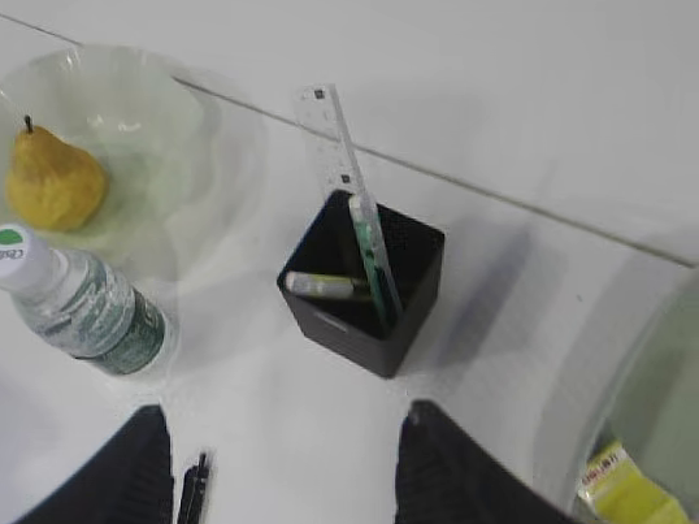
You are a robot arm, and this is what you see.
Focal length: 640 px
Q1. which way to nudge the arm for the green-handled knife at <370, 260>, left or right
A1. Right

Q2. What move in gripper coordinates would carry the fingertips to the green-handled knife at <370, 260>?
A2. Right by 6.1 cm / down by 7.4 cm / forward by 26.2 cm

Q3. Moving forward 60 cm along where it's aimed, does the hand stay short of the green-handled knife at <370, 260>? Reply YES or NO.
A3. NO

